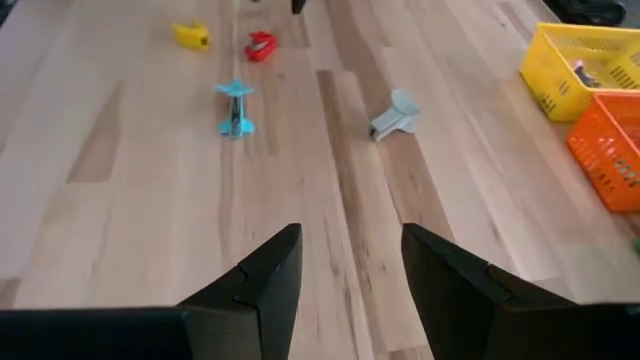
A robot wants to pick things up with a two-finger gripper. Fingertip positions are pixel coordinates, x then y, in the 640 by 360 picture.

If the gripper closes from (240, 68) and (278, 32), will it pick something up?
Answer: Yes

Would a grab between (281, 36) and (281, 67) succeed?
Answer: No

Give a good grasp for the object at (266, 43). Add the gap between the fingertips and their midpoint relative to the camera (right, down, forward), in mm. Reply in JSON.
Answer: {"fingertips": [[238, 43], [280, 55]], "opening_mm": 49, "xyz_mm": [-76, -145, 359]}

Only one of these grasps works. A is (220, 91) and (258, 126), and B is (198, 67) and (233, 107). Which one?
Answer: A

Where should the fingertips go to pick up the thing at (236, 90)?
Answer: [[208, 111], [264, 107]]

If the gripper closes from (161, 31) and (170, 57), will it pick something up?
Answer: No

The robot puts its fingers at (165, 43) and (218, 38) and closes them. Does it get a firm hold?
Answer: Yes

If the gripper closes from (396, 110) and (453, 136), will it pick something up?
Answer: No

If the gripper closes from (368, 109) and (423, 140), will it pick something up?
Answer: Yes

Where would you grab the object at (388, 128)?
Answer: [[371, 114], [418, 139]]

